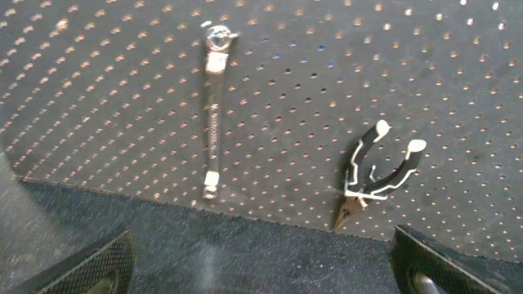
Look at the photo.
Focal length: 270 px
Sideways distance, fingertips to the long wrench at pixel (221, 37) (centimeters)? 4.1 to the left
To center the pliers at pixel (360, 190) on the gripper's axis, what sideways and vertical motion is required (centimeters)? 10.3 to the right, 9.6 down
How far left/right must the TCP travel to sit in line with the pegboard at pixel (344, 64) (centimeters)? 7.0 to the right
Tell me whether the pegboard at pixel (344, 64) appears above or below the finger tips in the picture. above
